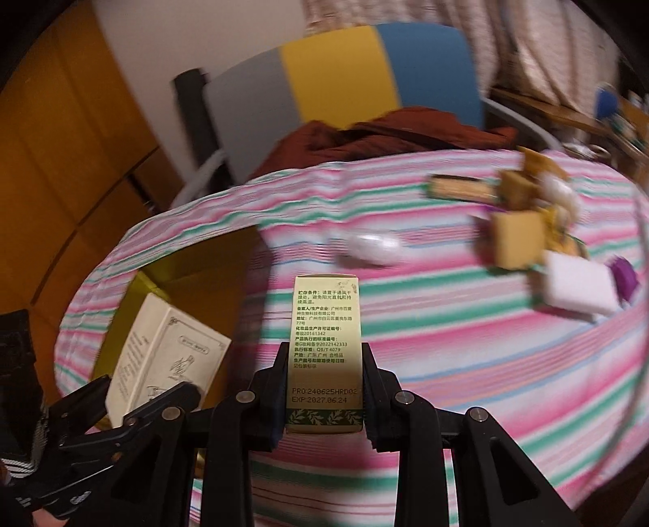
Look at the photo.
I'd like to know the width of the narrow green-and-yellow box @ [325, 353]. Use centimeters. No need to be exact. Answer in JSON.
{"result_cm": 3}
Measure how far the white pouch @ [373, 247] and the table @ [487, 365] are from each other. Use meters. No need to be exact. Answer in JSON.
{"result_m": 0.15}
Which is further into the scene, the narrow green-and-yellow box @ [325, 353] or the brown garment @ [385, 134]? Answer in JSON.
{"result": "brown garment"}
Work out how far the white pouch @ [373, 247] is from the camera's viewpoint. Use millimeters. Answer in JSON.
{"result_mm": 237}
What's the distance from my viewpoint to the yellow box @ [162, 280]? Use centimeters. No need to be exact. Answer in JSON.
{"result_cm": 37}
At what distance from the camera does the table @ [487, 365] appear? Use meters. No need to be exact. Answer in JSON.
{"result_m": 0.17}
